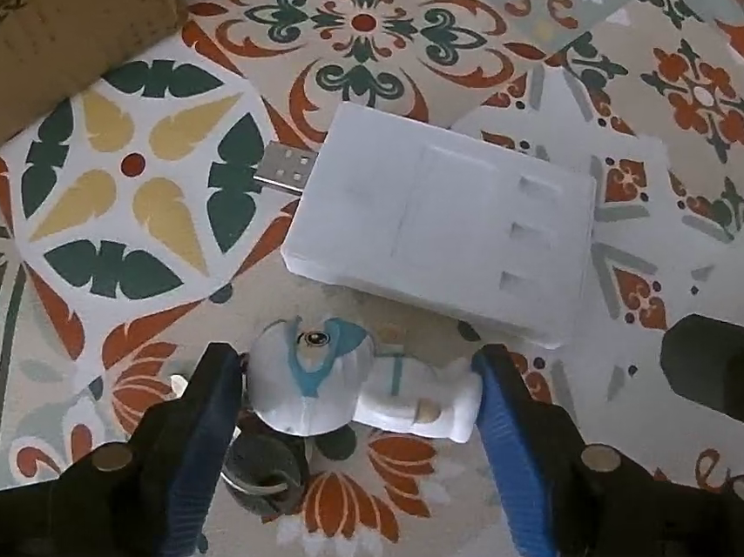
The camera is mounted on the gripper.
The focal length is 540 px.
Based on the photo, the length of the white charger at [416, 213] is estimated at 0.09 metres.
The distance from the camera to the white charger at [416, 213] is 0.13 metres.
